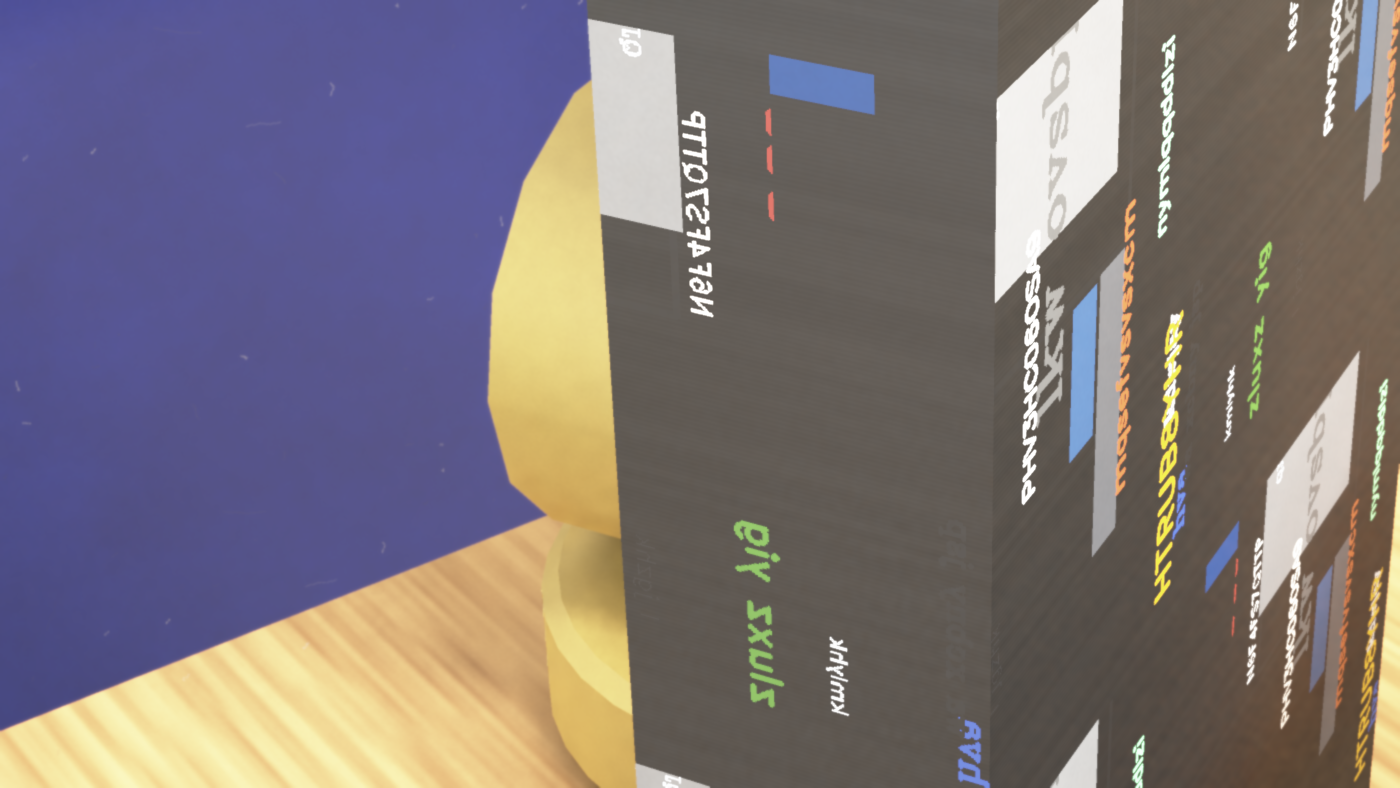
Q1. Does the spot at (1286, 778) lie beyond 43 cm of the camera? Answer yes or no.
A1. yes

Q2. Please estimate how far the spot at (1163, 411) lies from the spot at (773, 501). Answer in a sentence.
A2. My estimate is 6.7 cm.

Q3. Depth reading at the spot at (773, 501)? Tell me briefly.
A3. About 39.9 cm from the camera.

